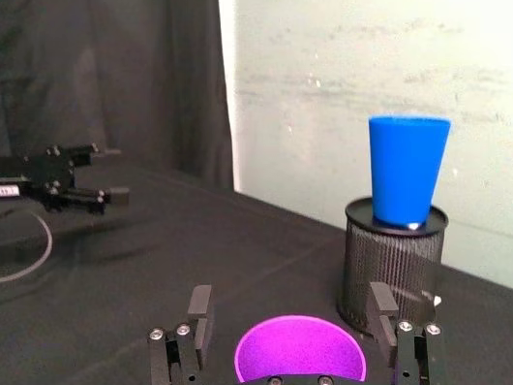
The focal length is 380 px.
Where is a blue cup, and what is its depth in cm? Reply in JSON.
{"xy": [408, 145], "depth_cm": 28.4}
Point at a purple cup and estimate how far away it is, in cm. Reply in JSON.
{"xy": [292, 344], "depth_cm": 21.3}
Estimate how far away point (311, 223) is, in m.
0.555
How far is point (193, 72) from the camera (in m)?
0.986
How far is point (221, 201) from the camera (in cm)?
64.8
